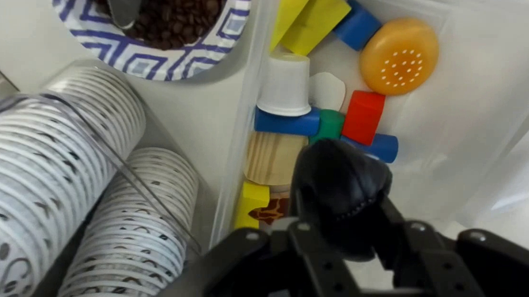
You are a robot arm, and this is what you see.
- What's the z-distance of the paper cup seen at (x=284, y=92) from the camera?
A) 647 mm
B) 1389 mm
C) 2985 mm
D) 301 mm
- D
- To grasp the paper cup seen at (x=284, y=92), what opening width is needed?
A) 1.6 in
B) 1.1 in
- A
